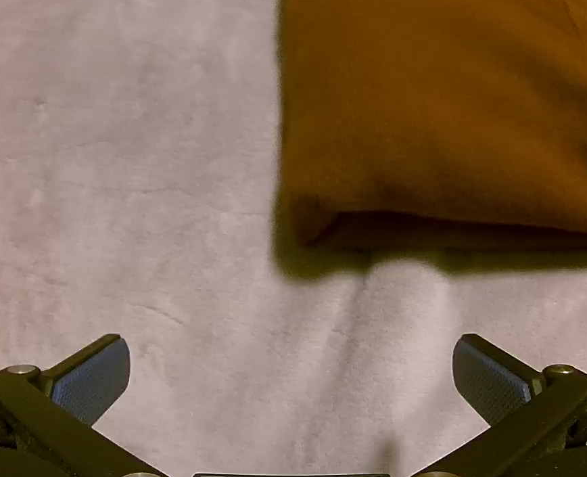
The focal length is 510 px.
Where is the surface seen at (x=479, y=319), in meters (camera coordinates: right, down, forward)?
(0.089, 0.040, 0.230)

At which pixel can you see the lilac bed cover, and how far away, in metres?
(51, 147), 0.274 metres

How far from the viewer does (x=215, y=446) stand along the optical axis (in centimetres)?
20.3

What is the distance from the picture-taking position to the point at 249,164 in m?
0.271

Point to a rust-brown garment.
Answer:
(462,94)

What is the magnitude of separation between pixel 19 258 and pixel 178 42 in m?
0.177

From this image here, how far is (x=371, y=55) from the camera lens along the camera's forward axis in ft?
0.759

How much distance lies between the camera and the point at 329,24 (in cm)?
25.3

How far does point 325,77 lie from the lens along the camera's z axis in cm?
23.2

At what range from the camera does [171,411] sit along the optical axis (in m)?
0.210

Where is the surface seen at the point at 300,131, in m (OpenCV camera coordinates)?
(0.003, -0.049, 0.227)

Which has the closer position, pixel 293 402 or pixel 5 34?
pixel 293 402

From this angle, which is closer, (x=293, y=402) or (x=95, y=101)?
(x=293, y=402)

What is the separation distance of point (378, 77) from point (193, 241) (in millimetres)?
120

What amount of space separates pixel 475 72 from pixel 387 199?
0.087 metres

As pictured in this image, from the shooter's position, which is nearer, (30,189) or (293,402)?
(293,402)

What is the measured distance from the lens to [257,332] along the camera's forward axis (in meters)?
0.229

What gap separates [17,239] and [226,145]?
128 mm

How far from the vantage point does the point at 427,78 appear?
22.5cm
